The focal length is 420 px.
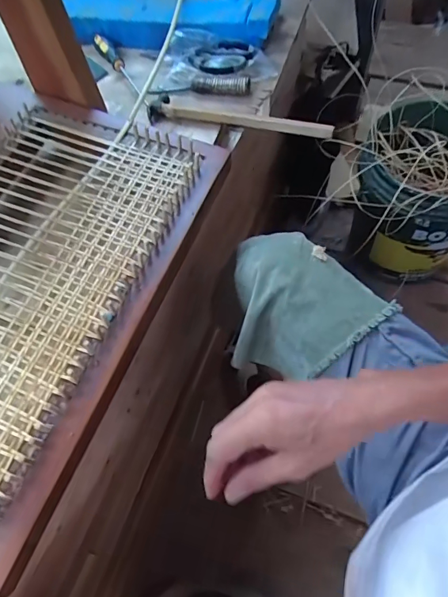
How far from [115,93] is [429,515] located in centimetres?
74.4

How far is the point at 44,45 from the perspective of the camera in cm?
50.6

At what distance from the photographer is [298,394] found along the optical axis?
1.050 feet

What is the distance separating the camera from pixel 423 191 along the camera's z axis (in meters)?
0.797

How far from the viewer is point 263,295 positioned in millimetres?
499

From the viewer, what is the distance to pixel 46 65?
20.87 inches

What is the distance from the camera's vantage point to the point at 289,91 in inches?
38.84

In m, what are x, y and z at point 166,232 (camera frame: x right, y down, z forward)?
(-0.065, -0.075, 0.474)

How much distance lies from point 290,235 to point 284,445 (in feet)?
0.964

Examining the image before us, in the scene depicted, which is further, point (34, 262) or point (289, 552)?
point (289, 552)

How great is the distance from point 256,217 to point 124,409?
560 mm

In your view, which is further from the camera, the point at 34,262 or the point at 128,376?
the point at 128,376

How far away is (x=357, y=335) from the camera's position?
46.1cm

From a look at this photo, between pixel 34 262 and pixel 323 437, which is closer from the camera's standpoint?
pixel 323 437

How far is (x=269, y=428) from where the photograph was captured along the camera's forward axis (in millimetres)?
304

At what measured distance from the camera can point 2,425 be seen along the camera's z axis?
0.372m

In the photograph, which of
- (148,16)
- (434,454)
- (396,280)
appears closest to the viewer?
(434,454)

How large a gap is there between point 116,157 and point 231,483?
1.311ft

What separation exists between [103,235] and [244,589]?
0.684 meters

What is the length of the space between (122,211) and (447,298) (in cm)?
89.7

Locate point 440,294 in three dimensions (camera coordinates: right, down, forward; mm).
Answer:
(551, -11, 1060)

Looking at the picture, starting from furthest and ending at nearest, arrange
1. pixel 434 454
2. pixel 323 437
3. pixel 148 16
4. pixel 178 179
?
pixel 148 16 > pixel 178 179 > pixel 434 454 > pixel 323 437

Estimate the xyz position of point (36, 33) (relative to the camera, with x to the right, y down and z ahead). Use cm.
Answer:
(-22.3, -31.6, 49.7)
